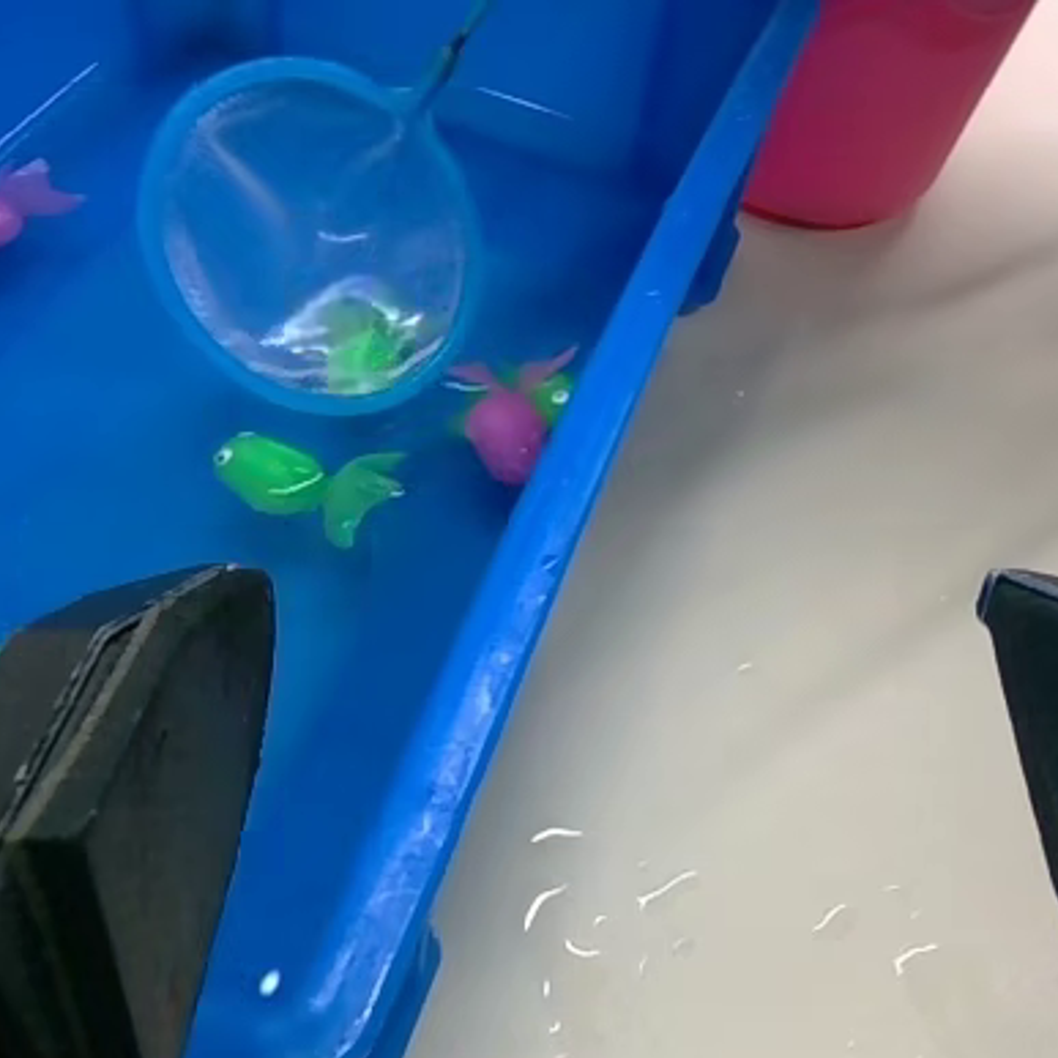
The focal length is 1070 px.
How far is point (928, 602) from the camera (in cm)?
26.6
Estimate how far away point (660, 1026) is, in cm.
19.8
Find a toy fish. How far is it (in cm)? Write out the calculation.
Pixel: (282, 479)
Opposite edges: (222, 480), (378, 502)
Span in pixels = sqrt((378 - 222)^2 + (502 - 480)^2) = 158 px
Real span: about 3.3 cm
Depth = focal length * real span / span in pixels = 1070 * 3.3 / 158 = 22.3 cm
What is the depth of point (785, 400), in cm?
30.4
